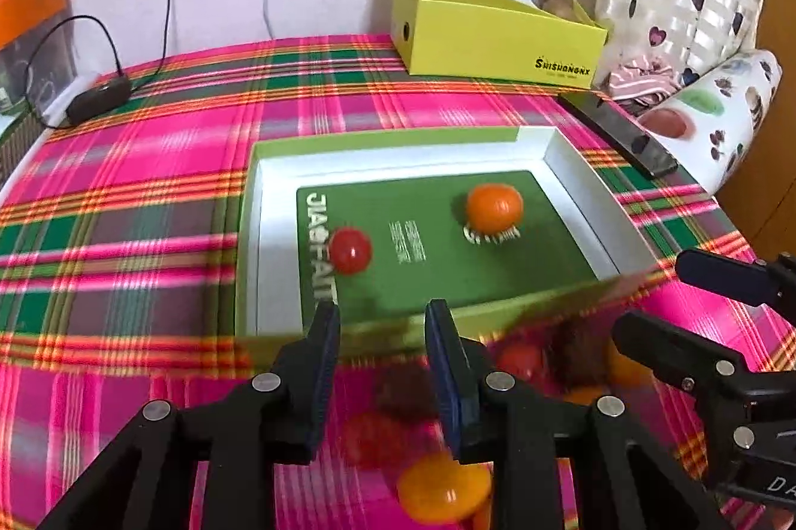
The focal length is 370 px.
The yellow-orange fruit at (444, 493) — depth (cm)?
Roughly 11.1 cm

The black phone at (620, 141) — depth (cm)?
Roughly 33.5 cm

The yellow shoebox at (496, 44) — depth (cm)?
Roughly 39.7 cm

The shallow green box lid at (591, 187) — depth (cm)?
Roughly 24.7 cm

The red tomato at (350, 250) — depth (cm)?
Roughly 20.1 cm

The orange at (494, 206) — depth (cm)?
Roughly 22.1 cm

